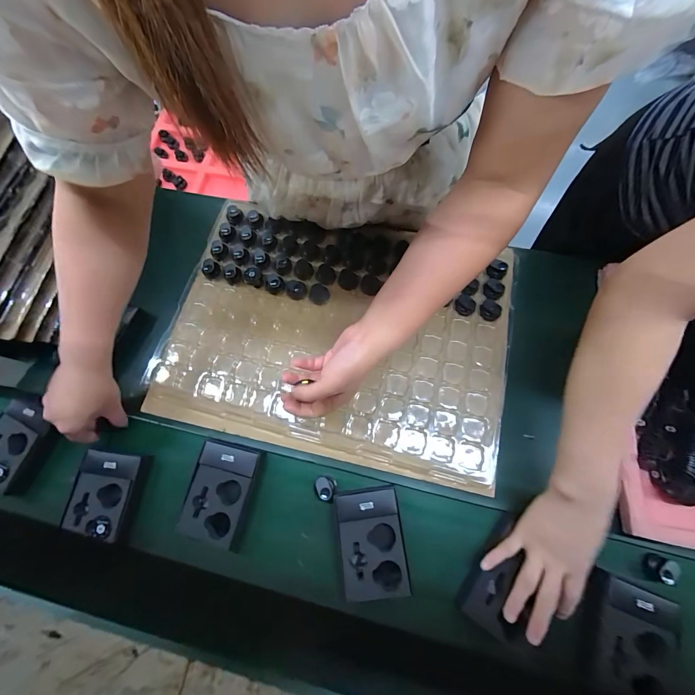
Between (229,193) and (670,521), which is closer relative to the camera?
(670,521)

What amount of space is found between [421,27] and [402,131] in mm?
61

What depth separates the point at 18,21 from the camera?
0.168 m

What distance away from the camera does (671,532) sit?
42.5 centimetres

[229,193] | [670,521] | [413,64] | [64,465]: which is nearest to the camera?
[413,64]

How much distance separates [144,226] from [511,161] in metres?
0.379

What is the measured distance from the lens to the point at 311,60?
177 mm

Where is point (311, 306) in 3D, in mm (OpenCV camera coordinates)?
(-58, -66, 522)

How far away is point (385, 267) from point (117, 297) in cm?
37.1

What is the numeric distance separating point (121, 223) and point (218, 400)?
0.250 m

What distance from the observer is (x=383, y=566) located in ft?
1.282

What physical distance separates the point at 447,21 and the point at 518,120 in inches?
3.93

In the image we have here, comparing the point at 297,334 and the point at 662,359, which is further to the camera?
the point at 297,334

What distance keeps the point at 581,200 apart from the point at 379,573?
601mm

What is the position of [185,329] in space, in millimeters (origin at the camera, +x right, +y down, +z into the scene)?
(-258, -29, 516)

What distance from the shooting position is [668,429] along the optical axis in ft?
1.358

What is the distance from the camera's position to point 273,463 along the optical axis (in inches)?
18.27

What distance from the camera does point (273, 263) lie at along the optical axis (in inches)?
21.50

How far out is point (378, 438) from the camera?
17.54 inches

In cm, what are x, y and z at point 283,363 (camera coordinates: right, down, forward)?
(-9.7, 2.4, 48.6)

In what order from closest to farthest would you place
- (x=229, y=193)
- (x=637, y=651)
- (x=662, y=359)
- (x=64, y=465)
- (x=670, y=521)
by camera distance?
1. (x=662, y=359)
2. (x=637, y=651)
3. (x=670, y=521)
4. (x=64, y=465)
5. (x=229, y=193)

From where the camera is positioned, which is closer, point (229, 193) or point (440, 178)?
point (440, 178)

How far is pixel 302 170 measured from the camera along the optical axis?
0.267 m
